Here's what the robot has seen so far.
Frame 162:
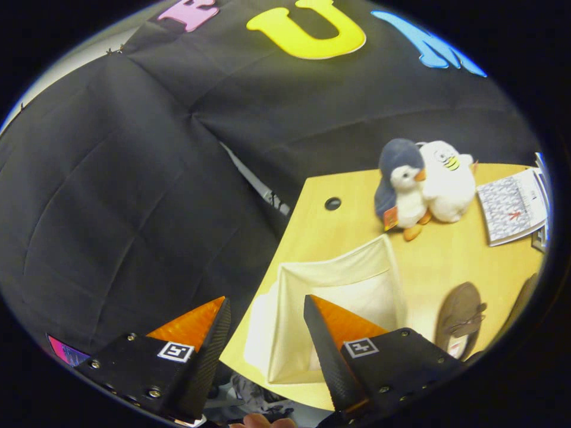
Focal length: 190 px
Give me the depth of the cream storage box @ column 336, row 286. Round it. 40 cm
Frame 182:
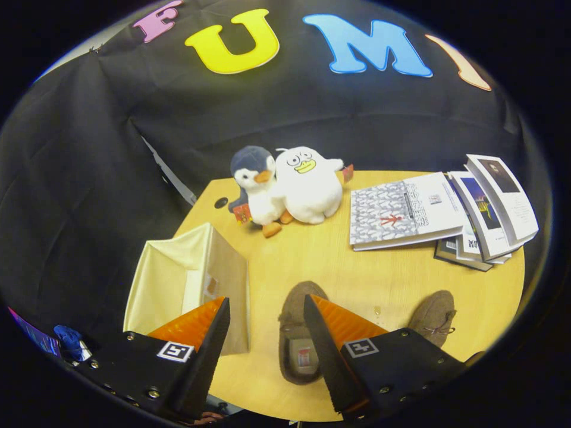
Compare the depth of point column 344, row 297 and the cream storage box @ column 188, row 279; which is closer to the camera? point column 344, row 297
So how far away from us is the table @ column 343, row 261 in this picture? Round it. 39 cm
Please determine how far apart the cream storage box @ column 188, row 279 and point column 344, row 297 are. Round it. 38 cm
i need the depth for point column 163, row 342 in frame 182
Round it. 6 cm
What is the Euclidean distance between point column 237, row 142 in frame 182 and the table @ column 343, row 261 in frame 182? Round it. 61 cm
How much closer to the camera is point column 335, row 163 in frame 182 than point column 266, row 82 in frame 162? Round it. 7 cm
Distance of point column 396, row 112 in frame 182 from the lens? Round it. 46 cm
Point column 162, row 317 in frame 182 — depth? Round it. 30 cm
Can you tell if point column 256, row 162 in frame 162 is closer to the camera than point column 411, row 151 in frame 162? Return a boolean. false
